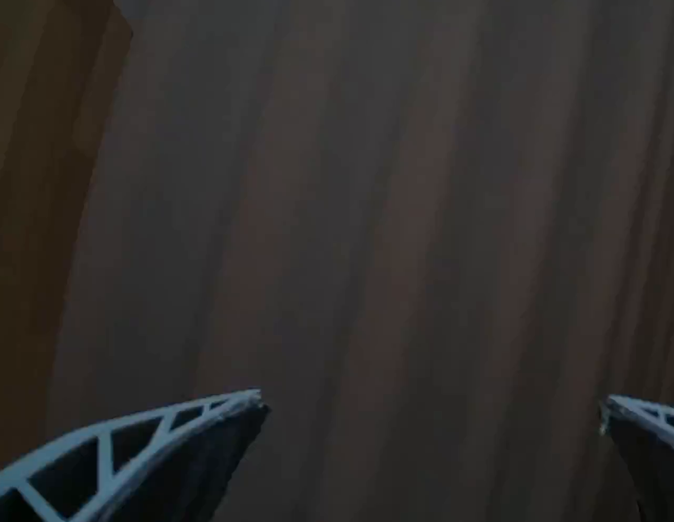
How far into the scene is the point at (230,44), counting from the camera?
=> 0.896 m.
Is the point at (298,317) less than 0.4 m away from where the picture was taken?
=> No.
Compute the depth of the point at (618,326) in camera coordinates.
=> 0.909 m.
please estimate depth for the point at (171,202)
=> 0.890 m.
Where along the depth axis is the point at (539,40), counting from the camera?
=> 0.902 m.
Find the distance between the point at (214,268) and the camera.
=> 0.893 m.
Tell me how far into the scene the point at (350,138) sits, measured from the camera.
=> 0.890 m.
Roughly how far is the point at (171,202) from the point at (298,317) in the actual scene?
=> 0.285 m.
